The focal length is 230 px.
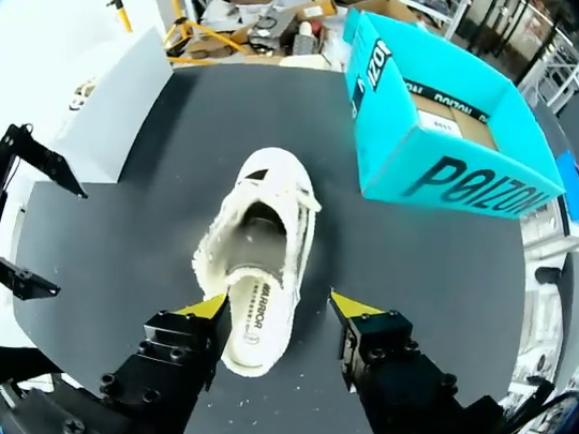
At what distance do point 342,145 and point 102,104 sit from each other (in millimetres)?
380

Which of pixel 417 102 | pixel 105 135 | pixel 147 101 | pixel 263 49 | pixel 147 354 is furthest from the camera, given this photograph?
pixel 263 49

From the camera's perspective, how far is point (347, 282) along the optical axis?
10.39 inches

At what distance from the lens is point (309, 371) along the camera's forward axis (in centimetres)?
22.7

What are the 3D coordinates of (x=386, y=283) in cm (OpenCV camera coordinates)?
(12.5, 8.5, 26.4)

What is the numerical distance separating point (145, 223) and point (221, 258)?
0.568ft

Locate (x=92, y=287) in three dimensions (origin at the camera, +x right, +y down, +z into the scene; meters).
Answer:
(-0.305, 0.112, 0.241)

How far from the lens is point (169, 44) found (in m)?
1.379

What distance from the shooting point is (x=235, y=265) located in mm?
188

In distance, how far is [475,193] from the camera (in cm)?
23.7

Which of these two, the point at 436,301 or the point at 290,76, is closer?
the point at 436,301

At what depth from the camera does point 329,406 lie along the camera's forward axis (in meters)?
0.210

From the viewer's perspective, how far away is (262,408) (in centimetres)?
20.7

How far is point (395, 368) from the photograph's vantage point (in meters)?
0.060

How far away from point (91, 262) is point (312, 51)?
1.689m

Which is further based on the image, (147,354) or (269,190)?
(269,190)

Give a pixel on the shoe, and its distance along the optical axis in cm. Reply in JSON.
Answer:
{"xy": [257, 256], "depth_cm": 18.8}

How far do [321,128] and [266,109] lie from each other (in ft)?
0.317
